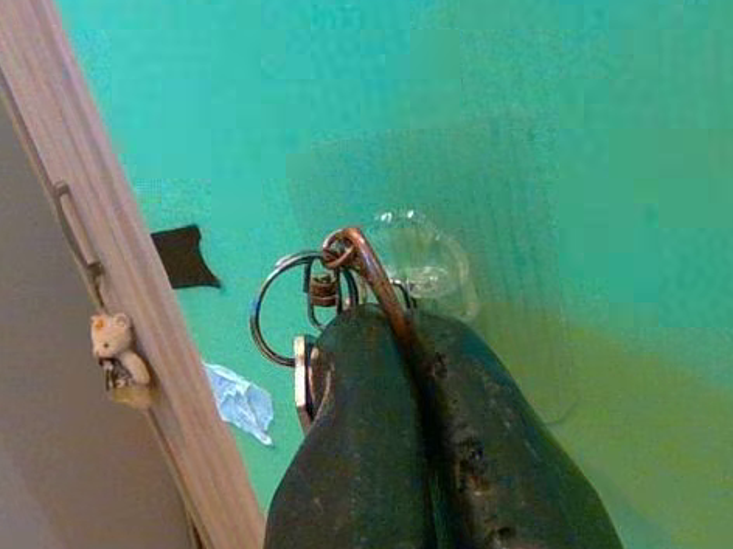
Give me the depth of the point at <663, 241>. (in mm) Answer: Approximately 92 millimeters.
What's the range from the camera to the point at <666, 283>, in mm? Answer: Approximately 94 millimeters.
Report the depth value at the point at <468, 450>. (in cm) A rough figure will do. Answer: Approximately 7 centimeters.
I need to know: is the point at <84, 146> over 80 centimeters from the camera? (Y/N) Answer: N.
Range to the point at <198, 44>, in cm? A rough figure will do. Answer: Approximately 14 centimeters.
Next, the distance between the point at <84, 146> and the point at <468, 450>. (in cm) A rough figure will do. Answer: Approximately 48 centimeters.
